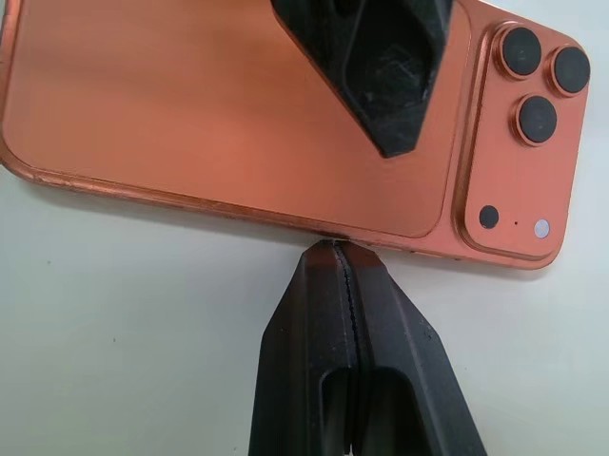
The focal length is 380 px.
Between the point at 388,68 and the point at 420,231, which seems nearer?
the point at 388,68

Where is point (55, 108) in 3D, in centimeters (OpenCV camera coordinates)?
(-5.2, -2.5, 7.8)

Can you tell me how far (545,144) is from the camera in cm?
10.9

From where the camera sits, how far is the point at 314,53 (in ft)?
0.21

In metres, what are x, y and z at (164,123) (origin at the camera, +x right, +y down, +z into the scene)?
(-0.030, -0.023, 0.083)

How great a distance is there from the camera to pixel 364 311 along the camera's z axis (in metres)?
0.06

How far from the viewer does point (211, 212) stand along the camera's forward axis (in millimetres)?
91

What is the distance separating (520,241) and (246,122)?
0.270ft

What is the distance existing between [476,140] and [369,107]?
0.05 metres

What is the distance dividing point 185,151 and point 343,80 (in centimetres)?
4.1

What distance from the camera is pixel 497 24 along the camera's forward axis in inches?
4.19

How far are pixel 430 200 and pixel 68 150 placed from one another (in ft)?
0.28

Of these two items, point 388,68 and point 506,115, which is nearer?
point 388,68

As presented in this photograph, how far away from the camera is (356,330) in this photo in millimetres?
62

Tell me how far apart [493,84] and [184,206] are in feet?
0.30

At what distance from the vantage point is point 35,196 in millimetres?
87

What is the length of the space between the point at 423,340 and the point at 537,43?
96 mm

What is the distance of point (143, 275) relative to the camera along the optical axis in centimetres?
9.2

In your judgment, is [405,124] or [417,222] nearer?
[405,124]

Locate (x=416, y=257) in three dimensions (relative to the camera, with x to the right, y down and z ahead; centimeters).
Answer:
(3.4, 0.9, 10.8)

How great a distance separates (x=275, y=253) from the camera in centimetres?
9.7
